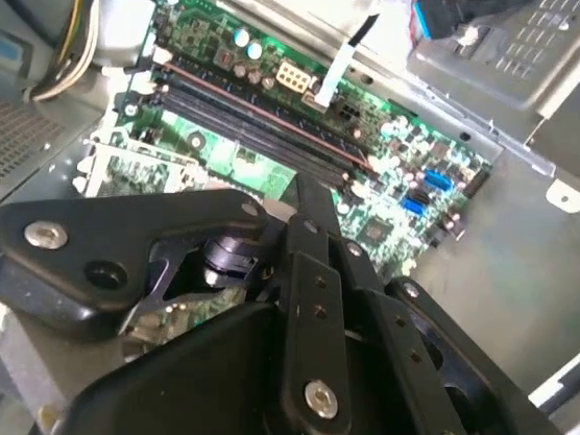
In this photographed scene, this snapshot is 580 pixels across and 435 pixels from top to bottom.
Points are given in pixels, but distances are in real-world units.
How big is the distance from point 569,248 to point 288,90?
182 mm

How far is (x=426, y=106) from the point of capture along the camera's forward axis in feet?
0.916

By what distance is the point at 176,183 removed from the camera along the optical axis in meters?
0.279

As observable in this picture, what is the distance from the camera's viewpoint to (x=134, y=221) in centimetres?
8.4

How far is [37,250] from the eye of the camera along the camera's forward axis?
0.216 feet

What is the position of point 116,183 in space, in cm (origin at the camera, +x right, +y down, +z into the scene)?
(-11.8, -2.3, 28.0)

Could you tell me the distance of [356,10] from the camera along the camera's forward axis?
0.249 meters

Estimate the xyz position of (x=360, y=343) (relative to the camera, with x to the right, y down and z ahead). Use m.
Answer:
(0.015, 0.027, 0.089)

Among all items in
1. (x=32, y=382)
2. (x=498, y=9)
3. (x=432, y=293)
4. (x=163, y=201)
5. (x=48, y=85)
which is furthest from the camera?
(x=432, y=293)

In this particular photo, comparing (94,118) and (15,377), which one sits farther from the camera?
(94,118)

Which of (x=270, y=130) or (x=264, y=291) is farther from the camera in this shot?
(x=270, y=130)

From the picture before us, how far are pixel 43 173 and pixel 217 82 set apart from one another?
0.101m

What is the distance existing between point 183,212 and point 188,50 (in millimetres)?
178

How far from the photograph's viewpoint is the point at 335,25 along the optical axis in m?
0.252

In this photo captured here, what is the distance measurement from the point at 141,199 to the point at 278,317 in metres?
0.040

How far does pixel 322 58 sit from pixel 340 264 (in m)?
0.182

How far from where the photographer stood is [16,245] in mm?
65

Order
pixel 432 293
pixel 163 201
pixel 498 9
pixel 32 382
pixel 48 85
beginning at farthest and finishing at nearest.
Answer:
pixel 432 293 → pixel 48 85 → pixel 498 9 → pixel 163 201 → pixel 32 382

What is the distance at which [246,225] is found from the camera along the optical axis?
0.344ft

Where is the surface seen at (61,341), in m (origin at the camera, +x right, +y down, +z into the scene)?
(-0.036, 0.019, 0.065)

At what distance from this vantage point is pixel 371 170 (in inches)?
10.56

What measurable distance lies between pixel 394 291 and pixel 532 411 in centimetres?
4.1

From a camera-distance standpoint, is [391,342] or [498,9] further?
[498,9]
